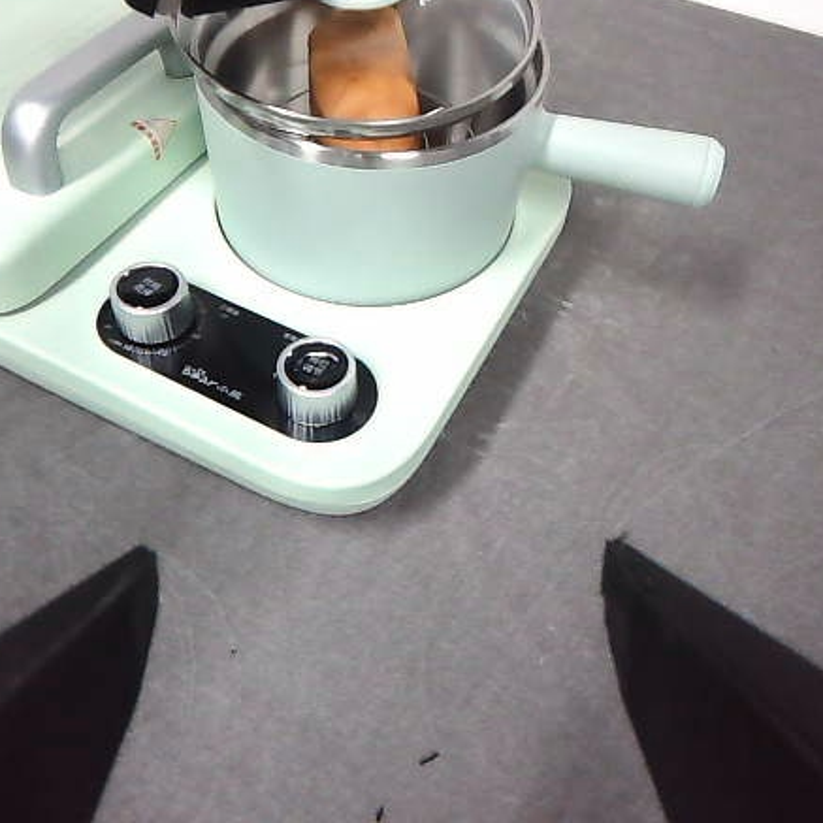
<question>Say how far the tool tip is from the lid @ (467, 12).</question>
<answer>349 millimeters</answer>
